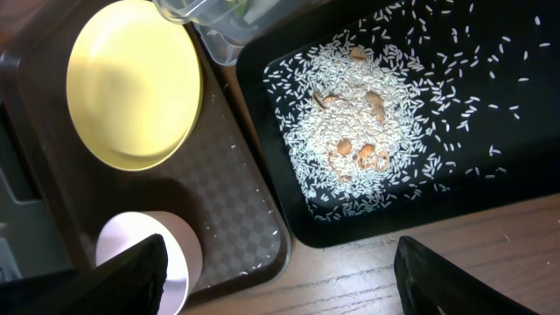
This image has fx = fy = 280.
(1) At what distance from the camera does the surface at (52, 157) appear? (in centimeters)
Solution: 38.4 cm
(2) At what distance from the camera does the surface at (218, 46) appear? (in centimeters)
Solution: 29.1 cm
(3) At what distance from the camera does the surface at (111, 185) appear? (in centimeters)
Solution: 35.5 cm
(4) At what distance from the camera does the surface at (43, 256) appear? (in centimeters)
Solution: 36.7 cm
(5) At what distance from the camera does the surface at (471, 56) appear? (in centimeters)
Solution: 22.5 cm
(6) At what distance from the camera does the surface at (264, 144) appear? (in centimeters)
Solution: 27.1 cm
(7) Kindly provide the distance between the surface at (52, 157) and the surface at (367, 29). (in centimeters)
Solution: 42.5 cm
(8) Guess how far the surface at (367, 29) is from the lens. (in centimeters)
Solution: 24.8 cm
